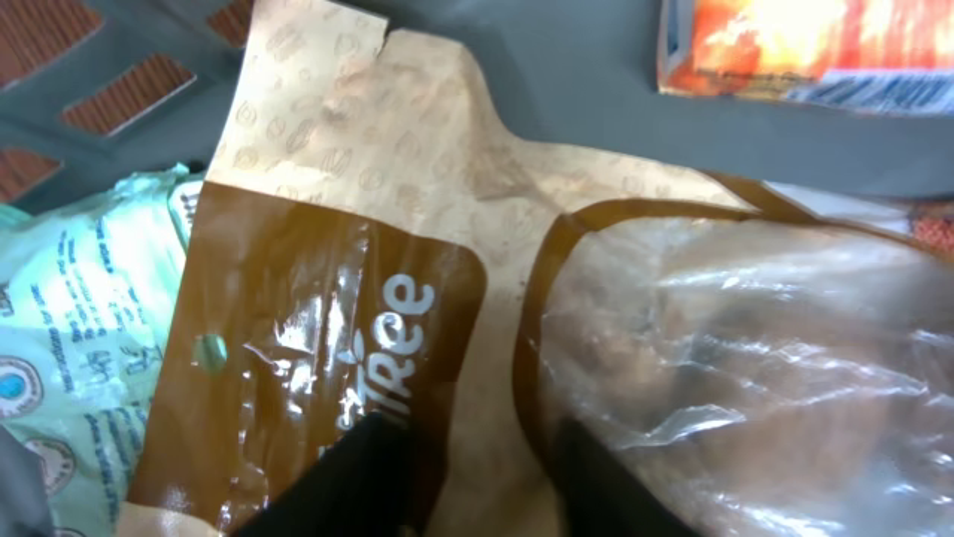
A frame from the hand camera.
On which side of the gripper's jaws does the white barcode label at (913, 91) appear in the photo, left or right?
Right.
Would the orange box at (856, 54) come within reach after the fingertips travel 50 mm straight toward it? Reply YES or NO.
NO.
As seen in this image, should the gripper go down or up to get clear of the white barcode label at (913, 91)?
Down.
